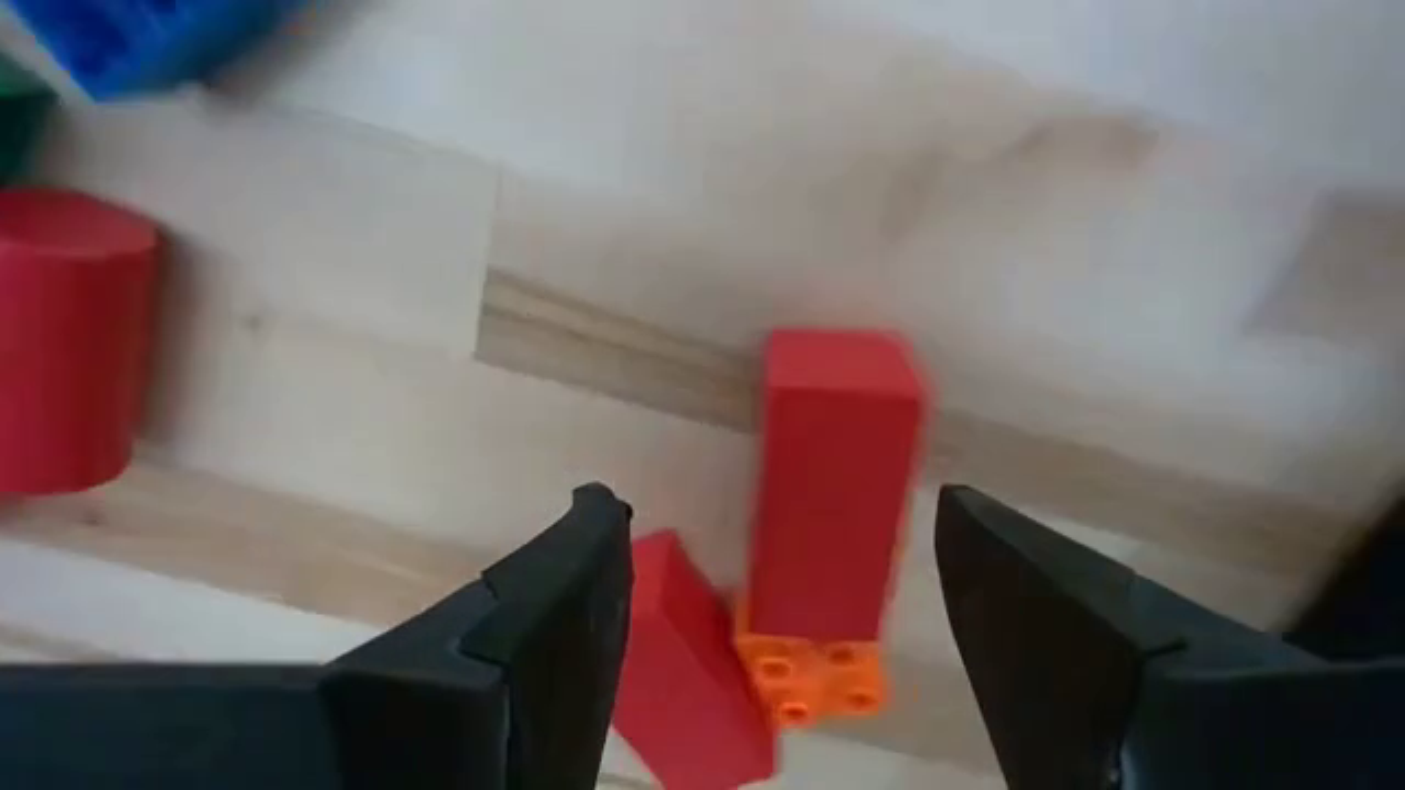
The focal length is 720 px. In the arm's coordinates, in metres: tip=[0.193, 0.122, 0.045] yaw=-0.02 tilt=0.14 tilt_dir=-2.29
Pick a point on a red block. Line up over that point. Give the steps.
Red block: at (846, 391)
Going straight down, the gripper lands at: (787, 435)
Gap right in the picture ≈ 0.011 m
Gap up in the picture ≈ 0.009 m
Picture right, in the arm's axes = (cos(yaw), sin(yaw)) = (cos(-0.02), sin(-0.02)) = (1.000, -0.020)
Picture up, in the arm's axes = (-sin(yaw), cos(yaw)) = (0.020, 1.000)
Move = gap right × picture right + gap up × picture up = 0.011 × (1.000, -0.020) + 0.009 × (0.020, 1.000) = (0.011, 0.009) m
Goal = tip + move = (0.193, 0.122) + (0.011, 0.009) = (0.204, 0.131) m
Length of the move = √(0.011² + 0.009²) = 0.014 m
Lined up already (within 0.02 m)? 0.014 < 0.02, so yes
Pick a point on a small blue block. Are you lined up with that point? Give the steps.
Small blue block: at (135, 44)
Going straight down, the gripper lands at: (787, 435)
Gap right in the picture ≈ -0.109 m
Gap up in the picture ≈ 0.065 m
Picture right, in the arm's axes = (cos(yaw), sin(yaw)) = (cos(-0.02), sin(-0.02)) = (1.000, -0.020)
Picture up, in the arm's axes = (-sin(yaw), cos(yaw)) = (0.020, 1.000)
Move = gap right × picture right + gap up × picture up = -0.109 × (1.000, -0.020) + 0.065 × (0.020, 1.000) = (-0.108, 0.067) m
Goal = tip + move = (0.193, 0.122) + (-0.108, 0.067) = (0.085, 0.189) m
Length of the move = √((-0.108)² + 0.067²) = 0.127 m
Lined up (within 0.02 m)? 0.127 ≥ 0.02, so no
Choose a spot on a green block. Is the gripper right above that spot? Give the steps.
Green block: at (27, 97)
Going straight down, the gripper lands at: (787, 435)
Gap right in the picture ≈ -0.149 m
Gap up in the picture ≈ 0.055 m
Picture right, in the arm's axes = (cos(yaw), sin(yaw)) = (cos(-0.02), sin(-0.02)) = (1.000, -0.020)
Picture up, in the arm's axes = (-sin(yaw), cos(yaw)) = (0.020, 1.000)
Move = gap right × picture right + gap up × picture up = -0.149 × (1.000, -0.020) + 0.055 × (0.020, 1.000) = (-0.148, 0.058) m
Goal = tip + move = (0.193, 0.122) + (-0.148, 0.058) = (0.045, 0.180) m
Length of the move = √((-0.148)² + 0.058²) = 0.159 m
Lined up (within 0.02 m)? 0.159 ≥ 0.02, so no
